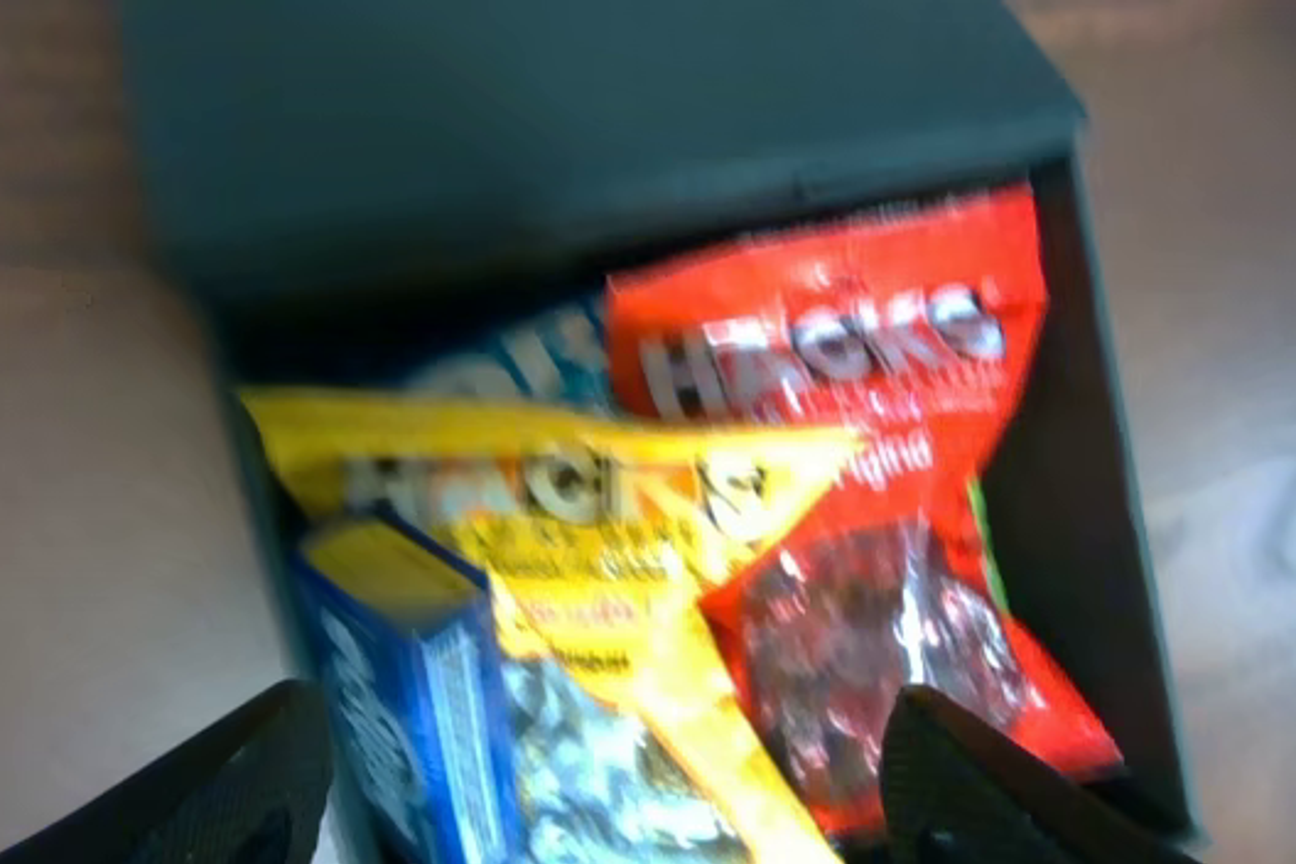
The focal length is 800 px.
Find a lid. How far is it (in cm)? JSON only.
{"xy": [389, 143], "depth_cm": 14.0}
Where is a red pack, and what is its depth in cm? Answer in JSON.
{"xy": [857, 322], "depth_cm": 18.7}
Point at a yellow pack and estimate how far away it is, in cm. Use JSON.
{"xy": [607, 514], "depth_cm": 16.5}
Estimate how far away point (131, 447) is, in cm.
19.5
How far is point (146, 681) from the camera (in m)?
0.196
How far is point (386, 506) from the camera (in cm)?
16.2
